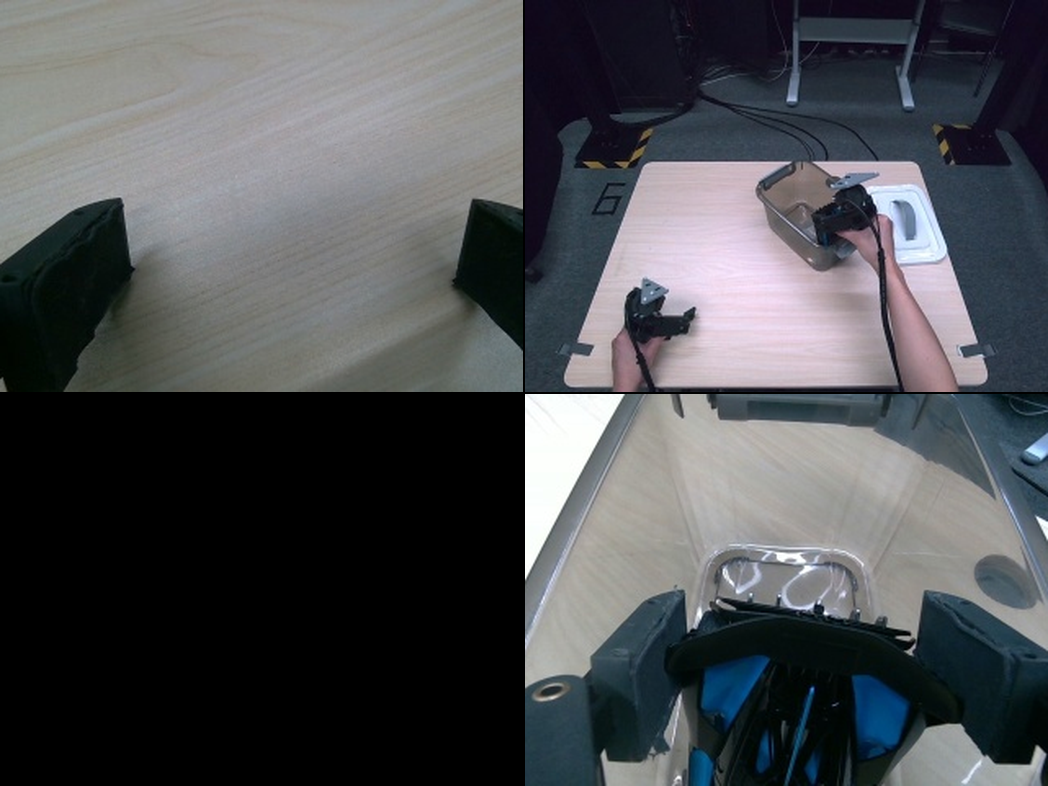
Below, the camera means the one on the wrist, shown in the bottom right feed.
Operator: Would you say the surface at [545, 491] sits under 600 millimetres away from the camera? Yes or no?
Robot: Yes.
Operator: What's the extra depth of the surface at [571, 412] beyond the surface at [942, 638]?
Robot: Approximately 276 millimetres.
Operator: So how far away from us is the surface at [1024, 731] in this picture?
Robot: Approximately 68 millimetres.
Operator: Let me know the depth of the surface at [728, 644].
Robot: Approximately 76 millimetres.
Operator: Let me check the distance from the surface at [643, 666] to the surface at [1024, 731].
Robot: Approximately 74 millimetres.
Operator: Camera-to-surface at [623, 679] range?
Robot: Approximately 65 millimetres.
